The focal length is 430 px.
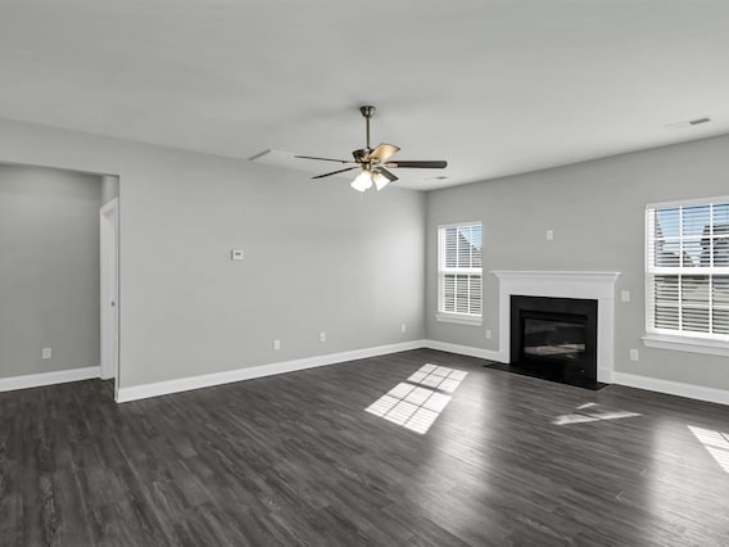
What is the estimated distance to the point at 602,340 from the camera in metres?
5.40

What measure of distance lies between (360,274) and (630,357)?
12.4 ft

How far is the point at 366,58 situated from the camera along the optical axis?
2.86m

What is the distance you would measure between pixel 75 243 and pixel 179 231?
1602mm

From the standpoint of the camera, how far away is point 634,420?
4004mm

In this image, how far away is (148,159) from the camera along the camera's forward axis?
15.8ft

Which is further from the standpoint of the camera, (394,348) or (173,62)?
(394,348)

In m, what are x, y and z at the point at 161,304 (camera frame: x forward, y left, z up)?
(4.90, 2.28, -0.35)

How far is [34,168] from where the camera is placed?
5245mm

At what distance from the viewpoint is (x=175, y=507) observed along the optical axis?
260 cm

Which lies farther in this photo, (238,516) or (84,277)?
(84,277)

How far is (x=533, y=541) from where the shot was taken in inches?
88.0

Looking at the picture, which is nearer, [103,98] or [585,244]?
[103,98]

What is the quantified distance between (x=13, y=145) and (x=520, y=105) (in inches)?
181

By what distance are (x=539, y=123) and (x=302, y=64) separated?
2383 mm

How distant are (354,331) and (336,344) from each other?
380mm

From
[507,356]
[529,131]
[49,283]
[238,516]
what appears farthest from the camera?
[507,356]

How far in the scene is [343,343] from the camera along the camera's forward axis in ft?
21.5

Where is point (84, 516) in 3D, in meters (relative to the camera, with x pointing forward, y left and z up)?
(2.52, 1.62, -1.40)

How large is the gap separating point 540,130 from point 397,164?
165cm

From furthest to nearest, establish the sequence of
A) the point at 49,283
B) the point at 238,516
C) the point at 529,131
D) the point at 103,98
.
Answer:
the point at 49,283
the point at 529,131
the point at 103,98
the point at 238,516

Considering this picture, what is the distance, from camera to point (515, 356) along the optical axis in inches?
248

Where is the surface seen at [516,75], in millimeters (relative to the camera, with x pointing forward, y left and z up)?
(3094, -1092, 1422)
